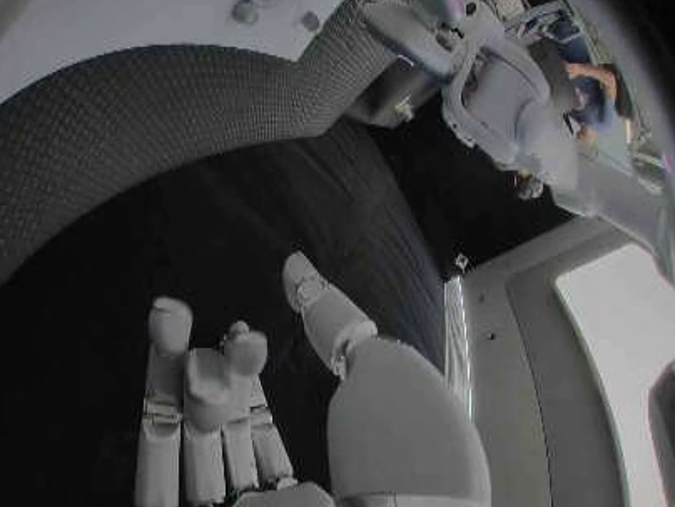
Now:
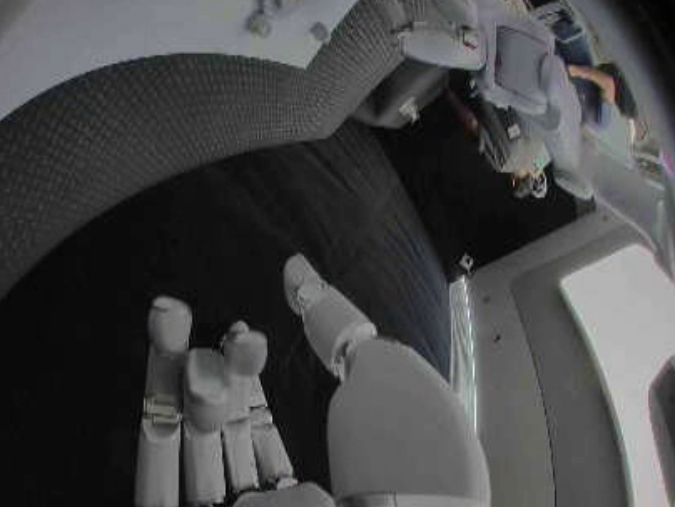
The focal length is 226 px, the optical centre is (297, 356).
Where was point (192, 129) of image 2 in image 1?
[184, 124]
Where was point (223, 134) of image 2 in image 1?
[215, 130]
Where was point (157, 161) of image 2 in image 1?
[148, 156]
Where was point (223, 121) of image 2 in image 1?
[215, 116]
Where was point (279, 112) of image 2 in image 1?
[273, 109]
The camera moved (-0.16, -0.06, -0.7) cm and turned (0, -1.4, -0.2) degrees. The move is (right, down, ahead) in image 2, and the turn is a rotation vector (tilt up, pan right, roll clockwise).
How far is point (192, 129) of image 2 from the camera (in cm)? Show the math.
In image 1: (184, 124)
Lens distortion: too large to triangulate
Depth ≈ 22.4 cm
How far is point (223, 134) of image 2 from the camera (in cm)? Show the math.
In image 1: (215, 130)
Lens distortion: too large to triangulate
Depth ≈ 28.3 cm
